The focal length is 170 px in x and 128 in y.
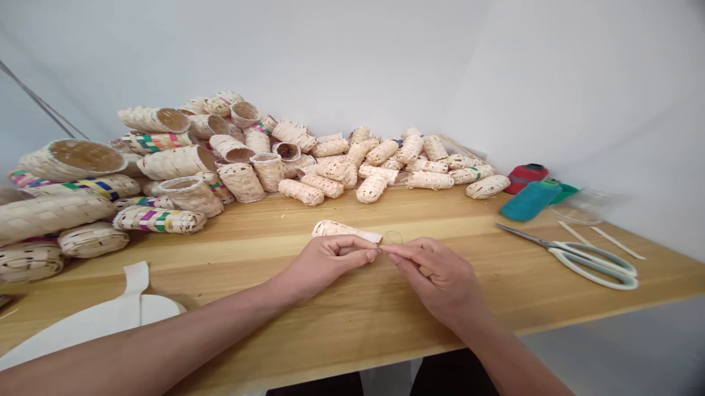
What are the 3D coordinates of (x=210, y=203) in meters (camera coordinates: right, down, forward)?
(-0.281, 0.011, 0.349)

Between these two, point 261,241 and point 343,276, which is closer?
point 343,276

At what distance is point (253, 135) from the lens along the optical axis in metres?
0.460

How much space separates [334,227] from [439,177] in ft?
1.075

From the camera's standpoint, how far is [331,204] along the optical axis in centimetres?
40.7

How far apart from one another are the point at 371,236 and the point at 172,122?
54.5 cm

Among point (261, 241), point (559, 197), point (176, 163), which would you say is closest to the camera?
point (261, 241)

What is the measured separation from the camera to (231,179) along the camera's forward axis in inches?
14.26

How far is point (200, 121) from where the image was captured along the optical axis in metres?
0.394

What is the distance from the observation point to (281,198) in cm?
43.3

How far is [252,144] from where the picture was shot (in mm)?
444

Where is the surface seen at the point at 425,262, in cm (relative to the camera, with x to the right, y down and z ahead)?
(7.7, 8.6, 17.8)

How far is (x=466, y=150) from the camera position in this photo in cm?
62.5

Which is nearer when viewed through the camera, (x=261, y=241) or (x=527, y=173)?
(x=261, y=241)

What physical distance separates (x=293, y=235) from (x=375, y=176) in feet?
0.870

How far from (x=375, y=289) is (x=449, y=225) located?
0.222m

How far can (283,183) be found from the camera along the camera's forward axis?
41.4 cm

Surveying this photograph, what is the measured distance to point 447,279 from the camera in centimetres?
16.5

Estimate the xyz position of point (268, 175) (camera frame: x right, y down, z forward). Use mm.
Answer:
(-195, -75, 414)

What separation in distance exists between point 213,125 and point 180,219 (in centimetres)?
34.0

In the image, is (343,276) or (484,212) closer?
(343,276)

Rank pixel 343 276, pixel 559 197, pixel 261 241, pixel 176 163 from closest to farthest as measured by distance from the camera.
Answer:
pixel 343 276
pixel 261 241
pixel 176 163
pixel 559 197

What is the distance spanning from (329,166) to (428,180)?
0.253 meters
